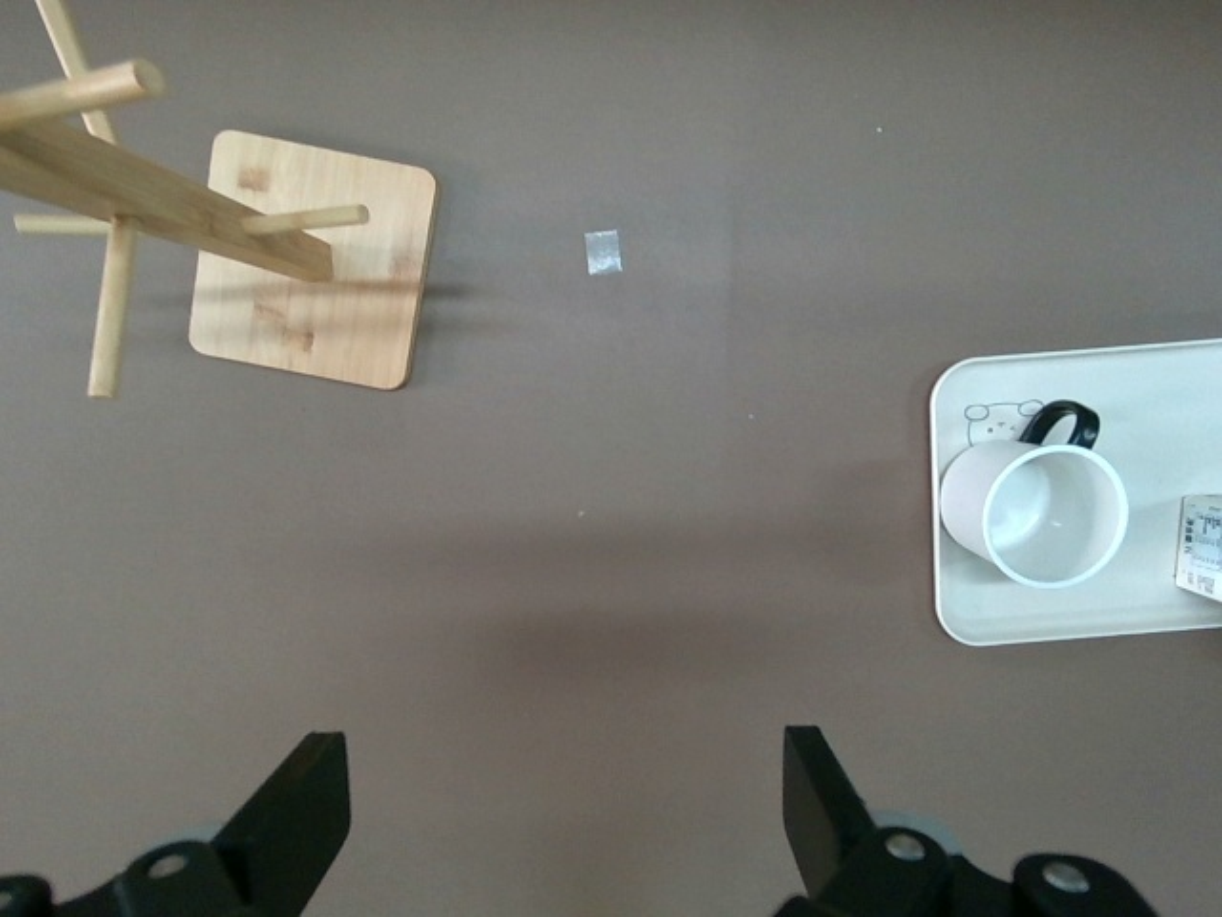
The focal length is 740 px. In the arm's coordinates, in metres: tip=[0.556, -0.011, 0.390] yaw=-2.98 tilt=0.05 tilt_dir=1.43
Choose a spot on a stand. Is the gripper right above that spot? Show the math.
Stand: pixel (314, 258)
Spot straight below the gripper: (611, 480)
Gap right in the picture: about -0.199 m
Gap up in the picture: about 0.162 m
Picture right, in the arm's axes = (cos(yaw), sin(yaw)) = (cos(-2.98), sin(-2.98)) = (-0.987, -0.161)
Picture up, in the arm's axes = (-sin(yaw), cos(yaw)) = (0.161, -0.987)
Move = gap right * picture right + gap up * picture up = -0.199 * (-0.987, -0.161) + 0.162 * (0.161, -0.987) = (0.222, -0.128) m
Goal = tip + move = (0.556, -0.011) + (0.222, -0.128) = (0.778, -0.139) m
Length of the move = sqrt(0.222^2 + (-0.128)^2) = 0.256 m
Lined up (within 0.02 m)? 0.256 >= 0.02, so no
